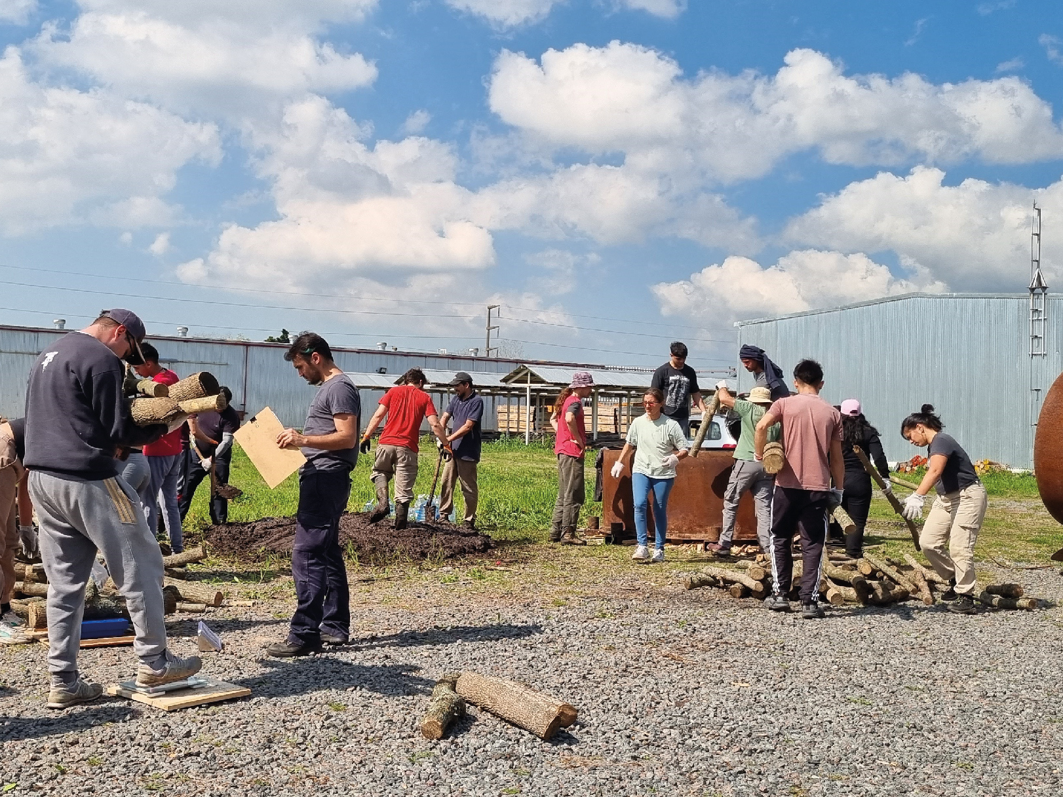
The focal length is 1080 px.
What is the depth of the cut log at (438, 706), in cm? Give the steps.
Edges: (459, 672), (432, 739)
Actual span: about 32.3 cm
Span in the image = sqrt((459 - 432)^2 + (739 - 672)^2) = 72 px
Distance = focal length * actual span / span in the image = 1080 * 32.3 / 72 = 484.5 cm
